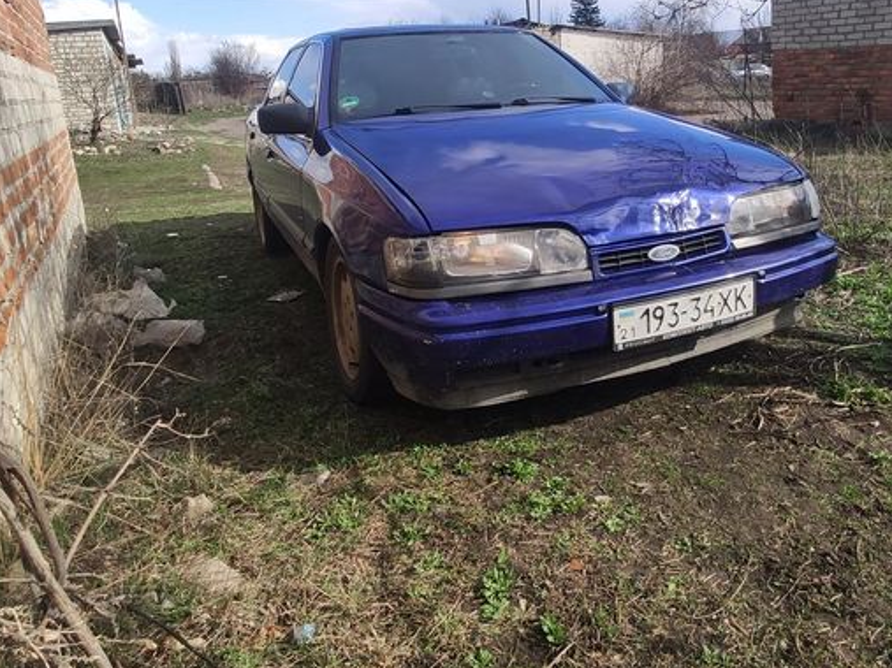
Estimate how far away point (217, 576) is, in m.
1.860
